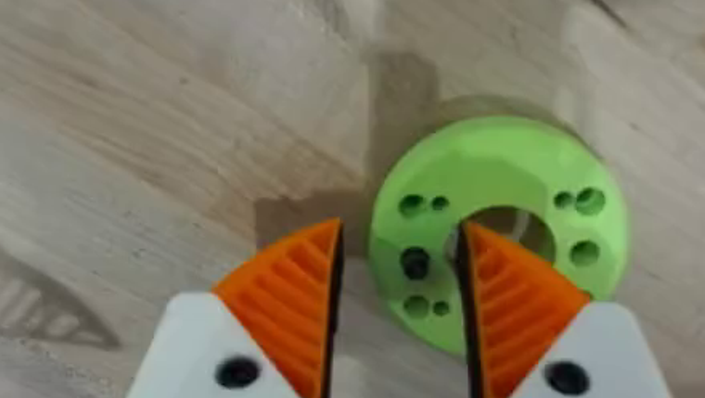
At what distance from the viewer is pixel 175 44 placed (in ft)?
0.651

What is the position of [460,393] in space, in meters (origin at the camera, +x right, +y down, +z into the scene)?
(0.046, 0.083, 0.244)

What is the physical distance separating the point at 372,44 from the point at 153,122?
3.16 inches

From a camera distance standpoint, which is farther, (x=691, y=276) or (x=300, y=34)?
(x=691, y=276)

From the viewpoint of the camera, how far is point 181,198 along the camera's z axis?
218 millimetres

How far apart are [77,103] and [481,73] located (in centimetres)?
13.7

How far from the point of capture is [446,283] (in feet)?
0.658

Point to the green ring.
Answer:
(499, 161)

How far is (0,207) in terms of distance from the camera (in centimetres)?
22.4

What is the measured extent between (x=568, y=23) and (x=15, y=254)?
0.711 ft

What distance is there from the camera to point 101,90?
0.206 meters

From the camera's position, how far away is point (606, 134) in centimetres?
20.0

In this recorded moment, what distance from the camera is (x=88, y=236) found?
0.742 feet

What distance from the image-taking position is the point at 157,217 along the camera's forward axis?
0.221 m

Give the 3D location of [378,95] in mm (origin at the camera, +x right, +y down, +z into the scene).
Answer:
(9, -35, 200)

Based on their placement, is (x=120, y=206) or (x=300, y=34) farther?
(x=120, y=206)

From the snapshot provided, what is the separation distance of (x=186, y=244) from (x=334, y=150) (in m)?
0.068
